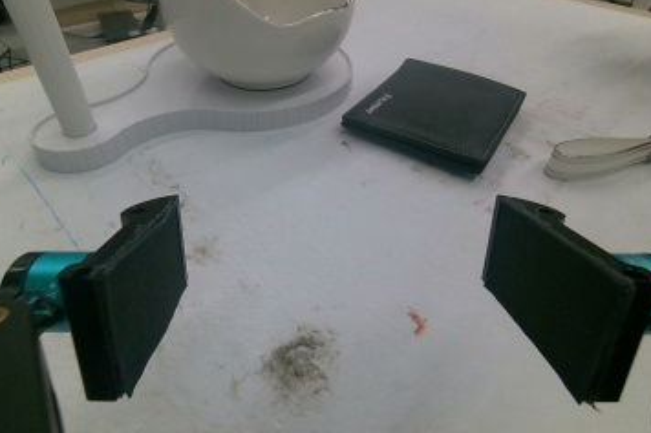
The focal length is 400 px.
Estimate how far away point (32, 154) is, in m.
0.257
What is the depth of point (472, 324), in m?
0.174
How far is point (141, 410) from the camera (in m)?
0.144
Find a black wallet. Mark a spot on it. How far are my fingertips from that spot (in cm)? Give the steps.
Where the fingertips would meet: pixel (333, 240), depth ≈ 11.4 cm
Black wallet: pixel (437, 108), depth ≈ 28.2 cm
Ahead = object depth − fingertip depth = 28.2 − 11.4 = 16.8 cm
Right of the fingertips ≈ 8.8 cm
Down from the fingertips ≈ -8.2 cm
Straight-line distance = √(ahead² + right² + down²) = √(16.8² + 8.8² + (-8.2)²) = 20.7 cm
